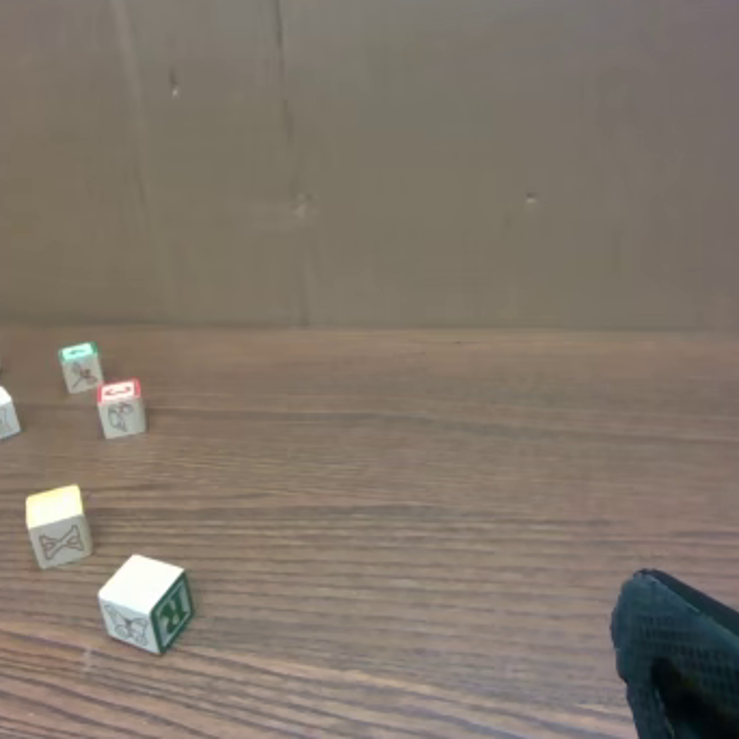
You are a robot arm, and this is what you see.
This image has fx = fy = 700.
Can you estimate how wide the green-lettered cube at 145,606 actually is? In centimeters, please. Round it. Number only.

5

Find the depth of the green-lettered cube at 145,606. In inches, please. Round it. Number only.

12

